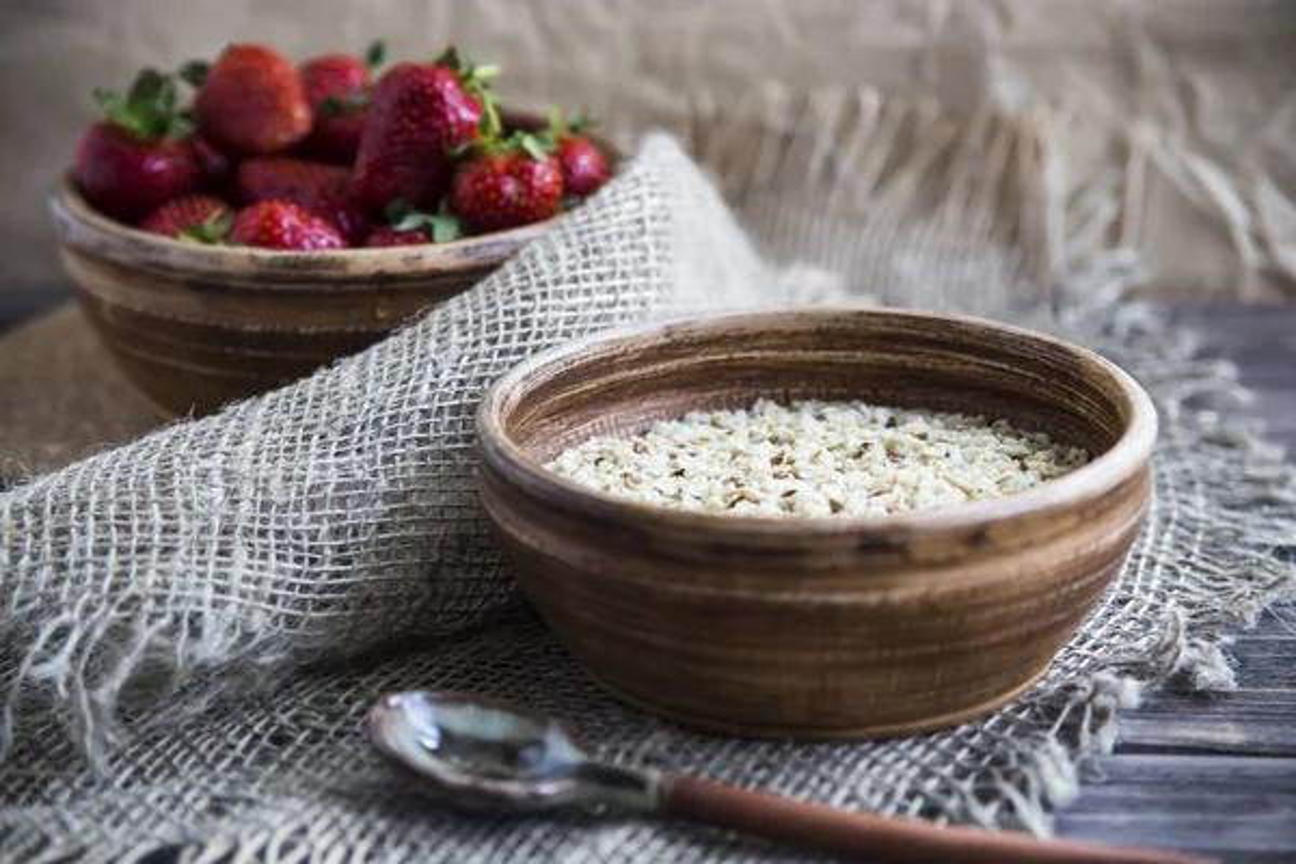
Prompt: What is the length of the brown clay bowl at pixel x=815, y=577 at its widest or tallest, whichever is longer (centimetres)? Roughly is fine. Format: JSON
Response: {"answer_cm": 14}

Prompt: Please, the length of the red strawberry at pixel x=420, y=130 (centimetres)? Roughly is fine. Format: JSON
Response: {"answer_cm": 5}

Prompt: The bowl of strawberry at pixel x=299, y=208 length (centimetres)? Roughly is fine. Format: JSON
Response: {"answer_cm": 15}

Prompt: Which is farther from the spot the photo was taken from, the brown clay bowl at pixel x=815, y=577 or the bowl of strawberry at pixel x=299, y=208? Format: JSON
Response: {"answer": "bowl of strawberry"}

